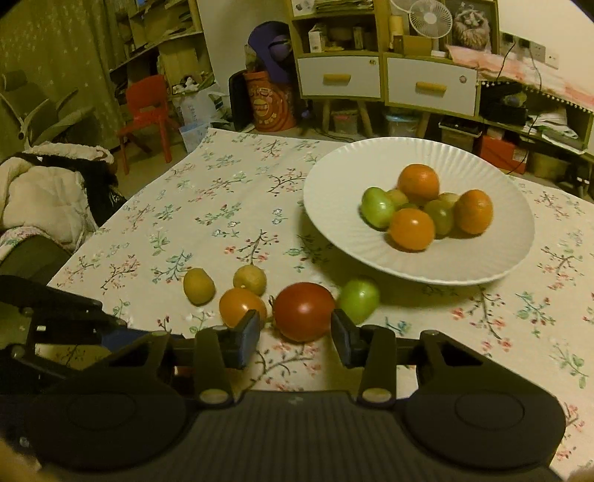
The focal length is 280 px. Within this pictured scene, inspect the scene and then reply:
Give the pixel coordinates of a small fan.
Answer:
(430, 16)

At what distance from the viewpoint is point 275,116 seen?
4.287ft

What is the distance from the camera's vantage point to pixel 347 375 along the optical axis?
0.156 metres

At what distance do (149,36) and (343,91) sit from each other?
1.767 metres

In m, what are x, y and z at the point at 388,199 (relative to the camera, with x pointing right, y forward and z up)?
(0.076, 0.211, 0.043)

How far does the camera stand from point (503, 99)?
67.9 centimetres

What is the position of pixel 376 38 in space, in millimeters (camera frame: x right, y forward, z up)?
(341, 854, 891)

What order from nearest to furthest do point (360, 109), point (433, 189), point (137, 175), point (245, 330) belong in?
point (245, 330) < point (433, 189) < point (360, 109) < point (137, 175)

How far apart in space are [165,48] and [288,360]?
6.166 feet

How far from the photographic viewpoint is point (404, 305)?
0.182m

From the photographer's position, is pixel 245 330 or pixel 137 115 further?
pixel 137 115

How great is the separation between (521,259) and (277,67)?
133.9cm

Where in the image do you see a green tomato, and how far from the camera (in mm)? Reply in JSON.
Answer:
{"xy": [359, 299], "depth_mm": 170}

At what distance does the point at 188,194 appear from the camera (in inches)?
13.42

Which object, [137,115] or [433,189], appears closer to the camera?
[433,189]

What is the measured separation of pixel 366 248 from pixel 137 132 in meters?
1.937

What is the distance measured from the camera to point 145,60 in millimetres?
1358

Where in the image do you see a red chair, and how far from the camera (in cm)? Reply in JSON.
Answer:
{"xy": [145, 111], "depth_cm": 136.8}

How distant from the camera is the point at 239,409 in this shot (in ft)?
0.162

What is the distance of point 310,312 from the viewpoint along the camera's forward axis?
0.163 metres

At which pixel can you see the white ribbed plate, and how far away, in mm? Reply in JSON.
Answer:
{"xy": [334, 207], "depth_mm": 226}
